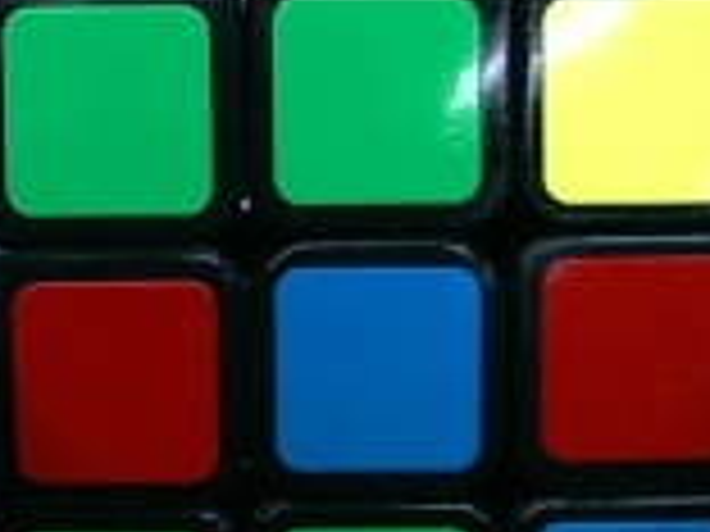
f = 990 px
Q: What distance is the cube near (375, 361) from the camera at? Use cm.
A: 7.7
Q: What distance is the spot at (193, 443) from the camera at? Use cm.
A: 7.7
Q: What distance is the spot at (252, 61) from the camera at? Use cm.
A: 7.4
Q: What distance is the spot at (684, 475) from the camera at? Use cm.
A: 7.9
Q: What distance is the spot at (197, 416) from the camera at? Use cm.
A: 7.7
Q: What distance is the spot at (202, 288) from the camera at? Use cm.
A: 7.5
